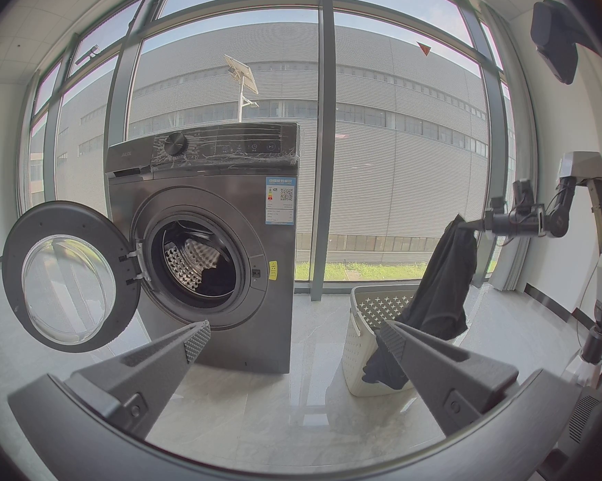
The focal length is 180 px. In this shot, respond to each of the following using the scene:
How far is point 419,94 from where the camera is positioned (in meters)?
0.831

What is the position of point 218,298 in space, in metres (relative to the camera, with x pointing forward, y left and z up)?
(0.555, 0.277, -0.198)

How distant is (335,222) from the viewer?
1.096m

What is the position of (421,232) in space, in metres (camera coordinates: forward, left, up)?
(1.149, -0.858, 0.048)

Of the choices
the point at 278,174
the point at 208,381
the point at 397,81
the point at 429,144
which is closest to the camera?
the point at 278,174

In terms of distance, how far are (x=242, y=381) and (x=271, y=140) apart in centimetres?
80.6

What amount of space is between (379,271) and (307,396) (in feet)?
3.088

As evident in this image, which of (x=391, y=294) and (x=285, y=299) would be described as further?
(x=391, y=294)

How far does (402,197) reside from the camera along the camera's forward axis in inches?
41.78

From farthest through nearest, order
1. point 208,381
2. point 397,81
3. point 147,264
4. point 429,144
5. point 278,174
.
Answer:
point 429,144
point 397,81
point 208,381
point 147,264
point 278,174

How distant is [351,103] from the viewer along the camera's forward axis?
852 millimetres

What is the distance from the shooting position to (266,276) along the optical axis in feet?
1.519

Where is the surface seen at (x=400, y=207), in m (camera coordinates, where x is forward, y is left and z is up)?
(1.083, -0.655, 0.214)

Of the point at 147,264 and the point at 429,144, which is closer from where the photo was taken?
the point at 147,264

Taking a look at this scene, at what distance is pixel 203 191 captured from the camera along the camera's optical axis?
38.6 cm

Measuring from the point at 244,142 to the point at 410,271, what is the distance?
1389 millimetres

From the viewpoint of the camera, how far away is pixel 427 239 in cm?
117.5

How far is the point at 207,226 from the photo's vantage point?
0.415 m

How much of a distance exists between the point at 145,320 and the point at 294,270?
0.628 metres

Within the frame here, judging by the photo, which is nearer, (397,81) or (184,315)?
(184,315)

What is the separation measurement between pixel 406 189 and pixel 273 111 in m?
0.947

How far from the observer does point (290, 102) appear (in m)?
0.857

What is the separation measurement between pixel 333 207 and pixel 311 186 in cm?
18.4
